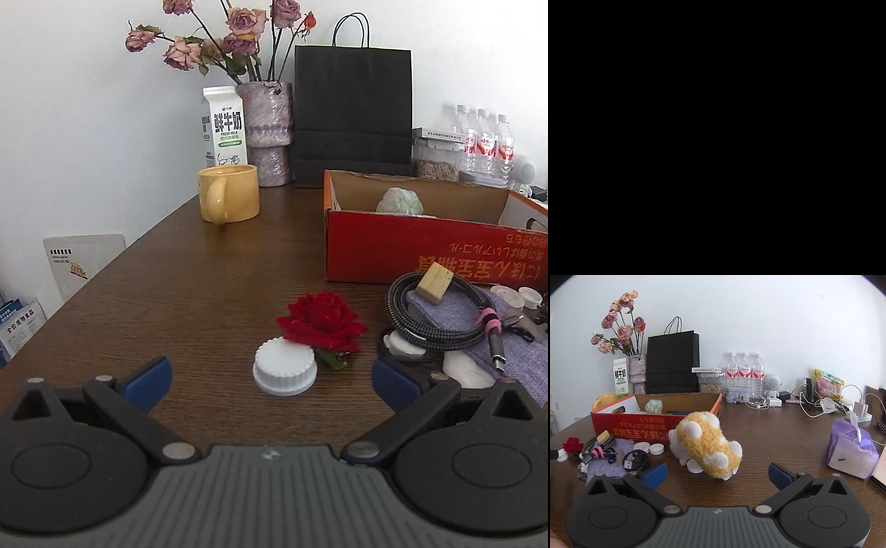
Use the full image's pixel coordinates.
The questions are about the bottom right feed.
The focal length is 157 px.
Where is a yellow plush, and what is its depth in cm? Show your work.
Pixel: (706, 441)
Edges: (681, 420), (729, 477)
Size in pixels = √((729 − 681)² + (477 − 420)²) = 75 px
True size ≈ 9.9 cm
Depth = focal length × true size ÷ size in pixels = 157 × 9.9 ÷ 75 = 20.7 cm
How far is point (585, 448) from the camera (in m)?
0.243
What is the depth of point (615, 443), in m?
0.279
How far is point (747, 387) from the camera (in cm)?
70.0
